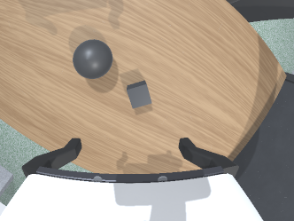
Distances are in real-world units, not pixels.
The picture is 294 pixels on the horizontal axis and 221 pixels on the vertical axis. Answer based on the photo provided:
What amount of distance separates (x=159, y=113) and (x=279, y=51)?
193.0cm

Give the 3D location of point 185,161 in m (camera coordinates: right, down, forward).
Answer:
(0.102, 0.130, 0.365)

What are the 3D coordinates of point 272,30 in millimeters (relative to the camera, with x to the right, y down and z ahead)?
(1445, -863, 1096)

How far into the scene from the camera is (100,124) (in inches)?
12.03

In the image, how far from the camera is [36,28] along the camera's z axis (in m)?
0.212

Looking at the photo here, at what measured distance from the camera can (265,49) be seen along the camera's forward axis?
0.270 metres

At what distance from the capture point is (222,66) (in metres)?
0.280

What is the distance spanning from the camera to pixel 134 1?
0.721 ft

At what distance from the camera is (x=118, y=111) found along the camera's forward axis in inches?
11.71

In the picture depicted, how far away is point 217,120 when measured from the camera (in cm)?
32.7

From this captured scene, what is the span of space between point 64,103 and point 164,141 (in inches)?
9.23

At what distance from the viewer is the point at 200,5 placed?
22.9 centimetres

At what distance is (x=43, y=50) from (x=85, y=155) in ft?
0.866

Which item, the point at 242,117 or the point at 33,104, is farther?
the point at 242,117

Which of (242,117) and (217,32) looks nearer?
(217,32)

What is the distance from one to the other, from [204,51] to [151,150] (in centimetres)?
24.4
